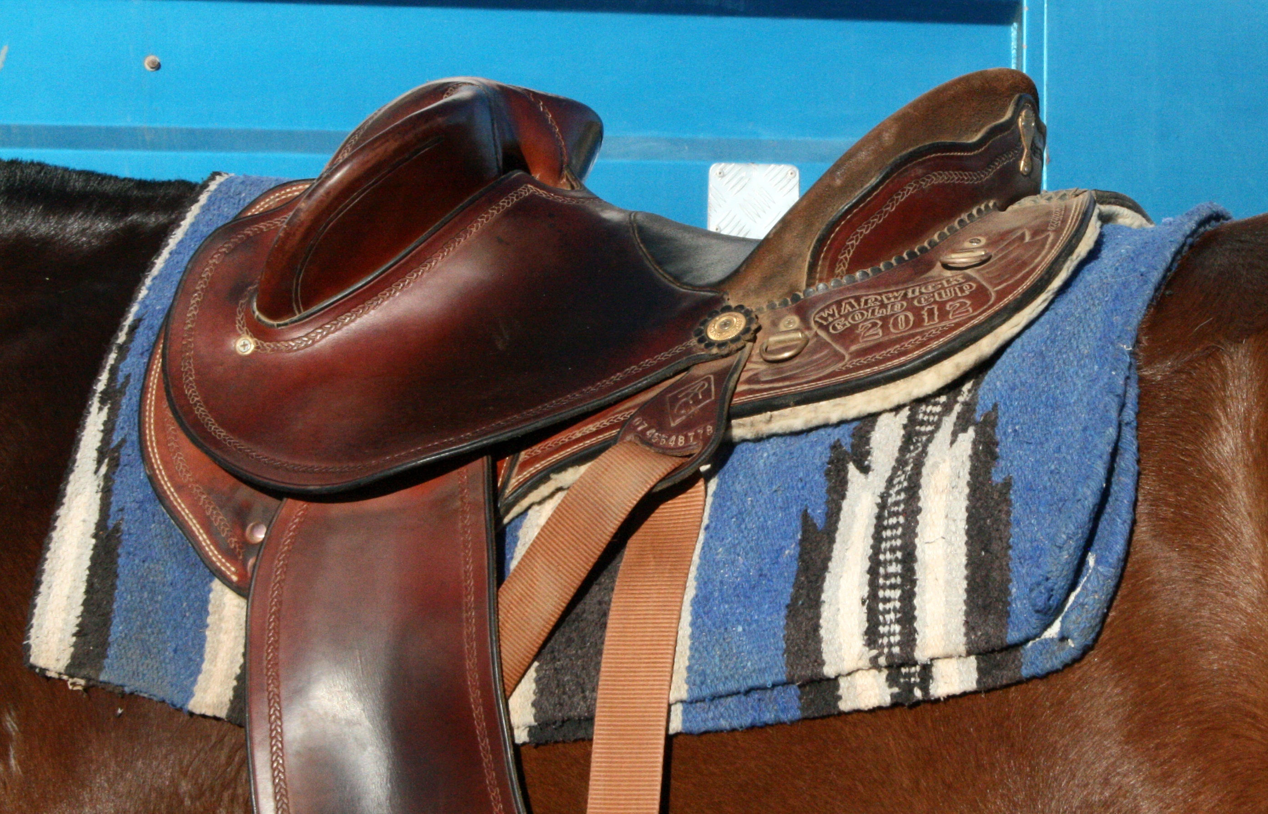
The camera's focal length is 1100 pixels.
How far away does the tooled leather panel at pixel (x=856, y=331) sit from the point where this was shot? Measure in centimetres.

75.4 cm

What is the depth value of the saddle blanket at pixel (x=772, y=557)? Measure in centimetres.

72.2 cm

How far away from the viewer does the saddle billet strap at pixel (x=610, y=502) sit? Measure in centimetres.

72.7 cm

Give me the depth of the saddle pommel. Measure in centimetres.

79.4 cm

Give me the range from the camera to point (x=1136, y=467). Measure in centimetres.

67.5 cm

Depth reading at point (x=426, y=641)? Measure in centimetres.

72.6 cm

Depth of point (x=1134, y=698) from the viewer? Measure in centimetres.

66.2 cm

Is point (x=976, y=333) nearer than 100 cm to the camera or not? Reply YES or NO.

YES

